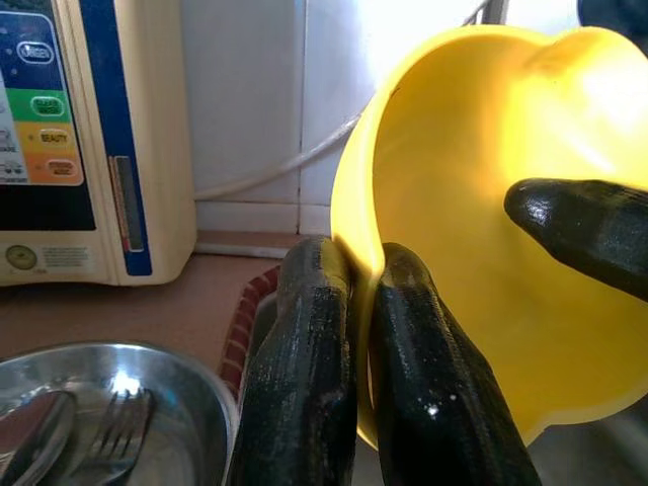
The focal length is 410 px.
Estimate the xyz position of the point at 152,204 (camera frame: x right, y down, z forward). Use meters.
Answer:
(-0.124, -0.027, 0.288)

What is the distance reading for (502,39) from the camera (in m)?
0.129

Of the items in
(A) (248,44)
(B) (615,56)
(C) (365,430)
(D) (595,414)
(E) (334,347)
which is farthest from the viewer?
(A) (248,44)

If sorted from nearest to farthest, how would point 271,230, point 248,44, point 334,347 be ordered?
1. point 334,347
2. point 248,44
3. point 271,230

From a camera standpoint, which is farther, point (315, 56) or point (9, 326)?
point (315, 56)

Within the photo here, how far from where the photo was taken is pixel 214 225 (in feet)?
1.530

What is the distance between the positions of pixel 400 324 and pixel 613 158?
134 mm

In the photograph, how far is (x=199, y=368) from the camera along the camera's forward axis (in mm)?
219

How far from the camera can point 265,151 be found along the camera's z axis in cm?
44.1

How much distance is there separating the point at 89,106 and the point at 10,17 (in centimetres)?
5.8

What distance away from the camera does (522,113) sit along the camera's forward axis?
0.158 metres

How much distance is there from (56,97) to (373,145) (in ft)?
0.819

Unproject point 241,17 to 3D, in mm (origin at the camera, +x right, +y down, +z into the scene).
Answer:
(-83, -219, 396)

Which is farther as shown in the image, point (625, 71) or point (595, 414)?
point (625, 71)

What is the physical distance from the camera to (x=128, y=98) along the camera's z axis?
0.258 metres

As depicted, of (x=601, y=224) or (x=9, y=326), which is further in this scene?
(x=9, y=326)

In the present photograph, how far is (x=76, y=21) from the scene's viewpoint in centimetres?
23.8

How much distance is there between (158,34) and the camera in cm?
27.7

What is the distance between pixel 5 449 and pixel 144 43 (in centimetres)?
23.3

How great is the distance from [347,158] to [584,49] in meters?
0.107

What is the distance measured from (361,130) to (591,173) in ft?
0.369

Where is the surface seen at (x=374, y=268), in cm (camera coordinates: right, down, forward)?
(0.9, 0.5, 8.1)

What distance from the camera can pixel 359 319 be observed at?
8.3 cm
